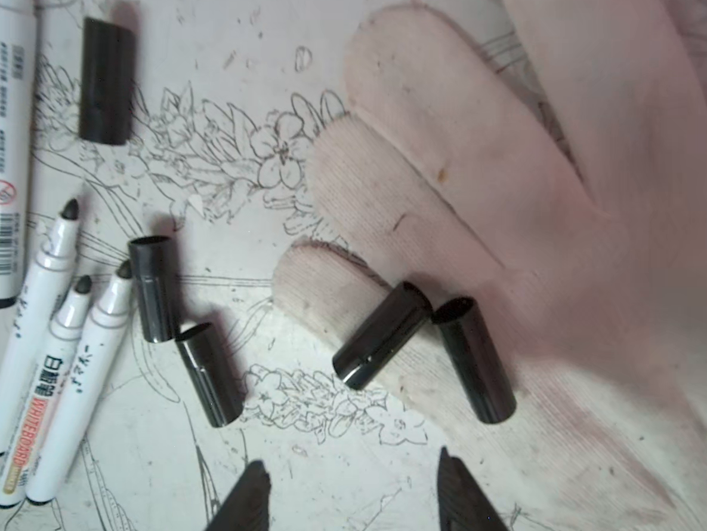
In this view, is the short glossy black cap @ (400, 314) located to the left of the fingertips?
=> no
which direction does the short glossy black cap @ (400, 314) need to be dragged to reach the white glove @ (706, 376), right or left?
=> right
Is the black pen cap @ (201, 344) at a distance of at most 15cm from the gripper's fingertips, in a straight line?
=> yes
